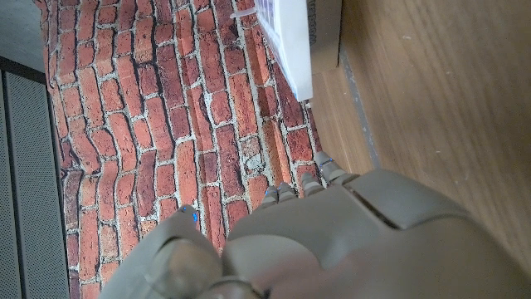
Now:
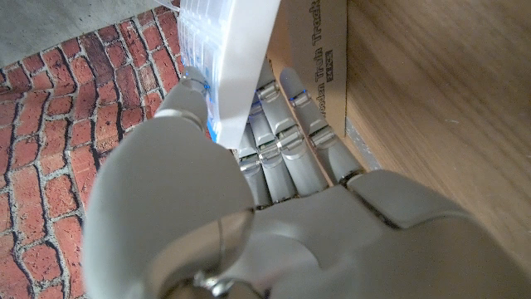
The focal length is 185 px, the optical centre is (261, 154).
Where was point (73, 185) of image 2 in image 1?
[120, 88]
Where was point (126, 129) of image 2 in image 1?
[159, 45]
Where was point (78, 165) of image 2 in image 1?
[122, 72]
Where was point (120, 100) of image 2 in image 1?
[155, 15]
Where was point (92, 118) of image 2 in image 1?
[132, 30]
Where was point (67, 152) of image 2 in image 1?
[114, 59]
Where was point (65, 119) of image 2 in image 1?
[111, 28]
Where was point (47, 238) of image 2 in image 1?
[105, 126]
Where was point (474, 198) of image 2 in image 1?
[409, 122]
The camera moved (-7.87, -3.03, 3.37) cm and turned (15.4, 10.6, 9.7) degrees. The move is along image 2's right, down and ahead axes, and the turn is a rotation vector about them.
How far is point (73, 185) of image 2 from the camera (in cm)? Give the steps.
Same point in image 1: (120, 88)
Lens distortion: small, but non-square pixels can throw off triangulation
Depth ≈ 48.2 cm
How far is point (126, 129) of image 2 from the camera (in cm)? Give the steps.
Same point in image 1: (159, 45)
Lens distortion: small, but non-square pixels can throw off triangulation
Depth ≈ 54.2 cm
